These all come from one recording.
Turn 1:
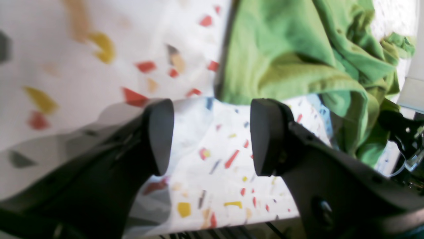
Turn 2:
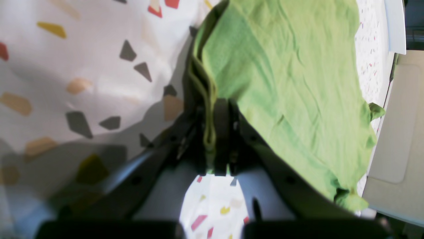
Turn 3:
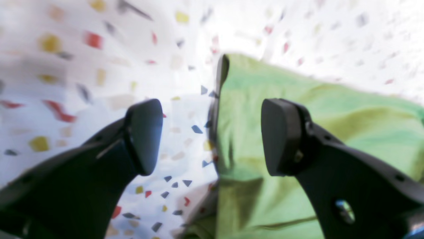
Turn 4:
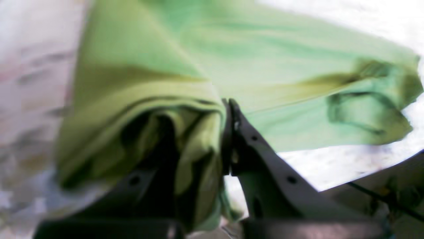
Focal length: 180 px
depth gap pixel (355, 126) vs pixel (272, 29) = 82 mm
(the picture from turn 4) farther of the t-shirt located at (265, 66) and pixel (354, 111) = pixel (354, 111)
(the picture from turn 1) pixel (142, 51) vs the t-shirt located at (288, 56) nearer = pixel (142, 51)
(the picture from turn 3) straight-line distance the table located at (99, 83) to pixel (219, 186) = 153 mm
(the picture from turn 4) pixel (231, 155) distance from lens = 96 mm
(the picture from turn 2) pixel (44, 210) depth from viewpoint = 80 mm
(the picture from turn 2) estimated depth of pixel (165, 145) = 83 mm
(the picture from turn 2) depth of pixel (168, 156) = 76 mm
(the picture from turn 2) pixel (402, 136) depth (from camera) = 659 mm
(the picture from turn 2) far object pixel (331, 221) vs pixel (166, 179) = pixel (166, 179)
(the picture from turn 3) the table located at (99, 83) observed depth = 136 mm
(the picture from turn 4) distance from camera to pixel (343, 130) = 249 mm
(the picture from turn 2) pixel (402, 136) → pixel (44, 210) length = 968 mm
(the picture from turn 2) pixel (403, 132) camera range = 661 mm
